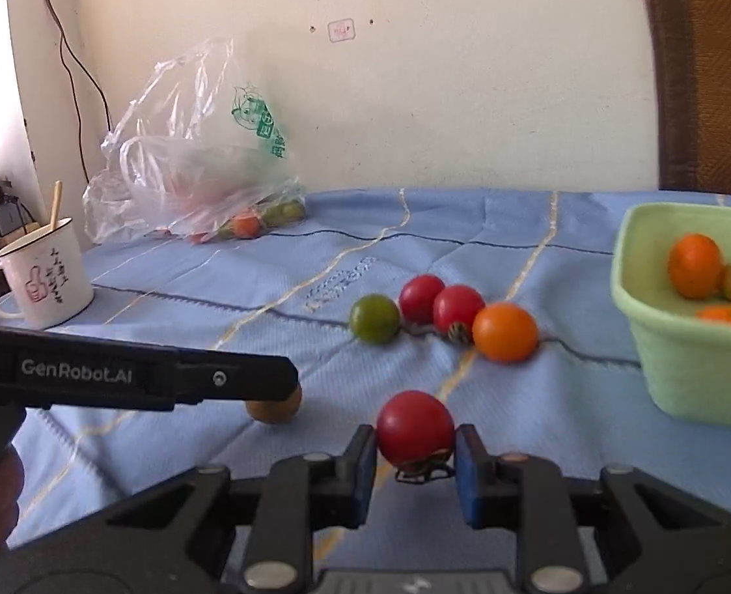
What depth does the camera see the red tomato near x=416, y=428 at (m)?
0.136 m
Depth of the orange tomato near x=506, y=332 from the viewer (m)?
0.219 m
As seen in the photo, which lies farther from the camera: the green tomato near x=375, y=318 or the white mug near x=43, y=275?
the white mug
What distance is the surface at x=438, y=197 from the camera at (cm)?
47.7 cm
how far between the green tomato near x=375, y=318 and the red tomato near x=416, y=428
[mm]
125 mm
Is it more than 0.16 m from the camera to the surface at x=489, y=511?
no
